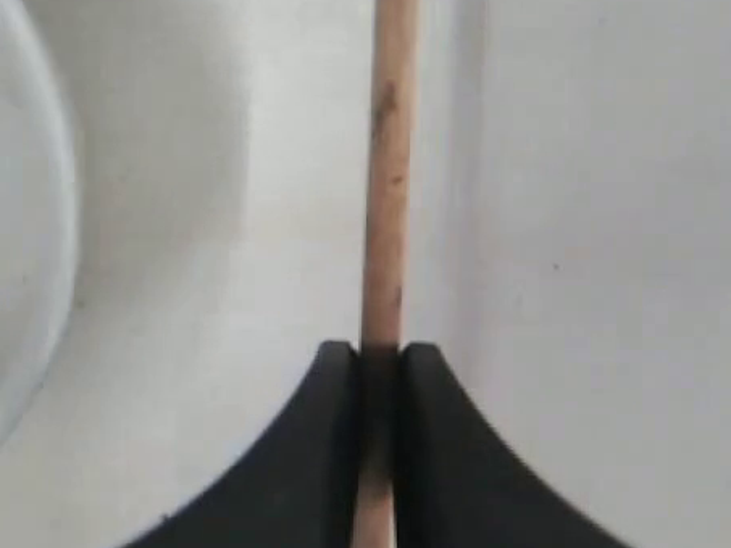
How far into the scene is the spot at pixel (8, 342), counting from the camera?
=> 6.9 inches.
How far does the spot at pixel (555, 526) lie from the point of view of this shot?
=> 2.9 inches.
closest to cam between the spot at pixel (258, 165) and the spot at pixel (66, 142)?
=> The spot at pixel (66, 142).
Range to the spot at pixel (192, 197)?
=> 7.0 inches.
